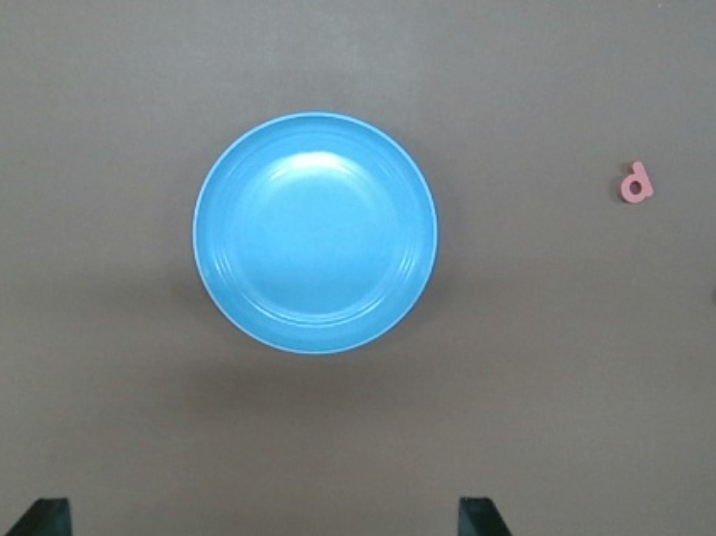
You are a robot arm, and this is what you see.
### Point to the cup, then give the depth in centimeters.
I'd need a view that shows the cup, and this one doesn't.

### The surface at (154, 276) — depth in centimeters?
It's 55.0 cm away.

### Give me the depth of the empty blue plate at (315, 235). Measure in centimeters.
Roughly 55.1 cm from the viewpoint.

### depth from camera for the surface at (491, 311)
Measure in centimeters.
Around 58.4 cm.

